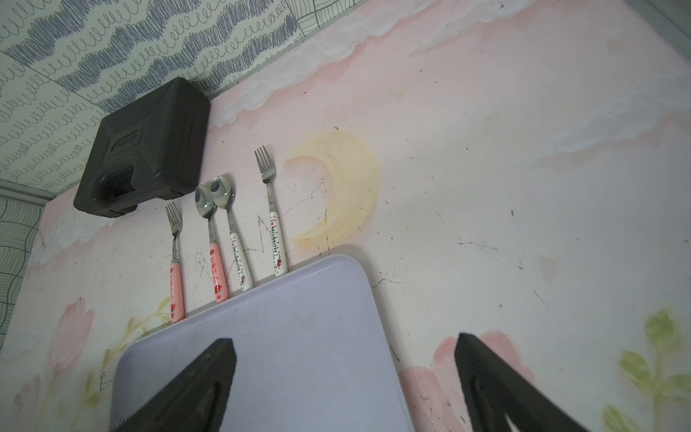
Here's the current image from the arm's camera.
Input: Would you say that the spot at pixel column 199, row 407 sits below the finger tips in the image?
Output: Yes.
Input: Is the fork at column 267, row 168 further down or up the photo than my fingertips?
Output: Up.
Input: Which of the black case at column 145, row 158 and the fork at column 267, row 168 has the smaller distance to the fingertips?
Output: The fork.
